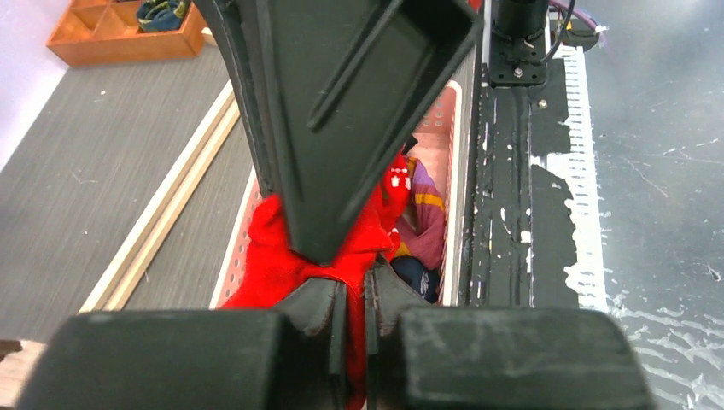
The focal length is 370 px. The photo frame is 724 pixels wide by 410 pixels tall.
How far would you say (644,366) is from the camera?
3.1cm

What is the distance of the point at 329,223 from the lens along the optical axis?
99 mm

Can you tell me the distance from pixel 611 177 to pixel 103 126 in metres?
0.711

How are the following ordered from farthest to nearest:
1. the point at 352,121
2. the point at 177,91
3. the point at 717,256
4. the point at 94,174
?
the point at 177,91 → the point at 94,174 → the point at 717,256 → the point at 352,121

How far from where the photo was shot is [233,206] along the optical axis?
18.58 inches

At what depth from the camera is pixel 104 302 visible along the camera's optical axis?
0.412 m

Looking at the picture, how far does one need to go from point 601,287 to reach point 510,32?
33.8cm

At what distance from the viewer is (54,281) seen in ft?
1.542

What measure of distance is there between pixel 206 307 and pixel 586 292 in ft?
1.325

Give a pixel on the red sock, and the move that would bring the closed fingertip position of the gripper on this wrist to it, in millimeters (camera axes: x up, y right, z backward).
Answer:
(273, 266), offset (2, -22, 47)

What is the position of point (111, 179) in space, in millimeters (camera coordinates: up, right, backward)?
(40, -361, -528)

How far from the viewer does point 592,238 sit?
1.239 ft

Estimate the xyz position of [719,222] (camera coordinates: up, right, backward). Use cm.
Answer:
(-1.5, 35.6, -36.3)

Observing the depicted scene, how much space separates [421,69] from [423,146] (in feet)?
1.156

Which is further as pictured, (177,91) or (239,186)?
(177,91)

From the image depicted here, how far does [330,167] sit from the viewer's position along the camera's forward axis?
0.098 metres

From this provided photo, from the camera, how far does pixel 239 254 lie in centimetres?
36.6

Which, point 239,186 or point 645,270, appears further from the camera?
point 239,186
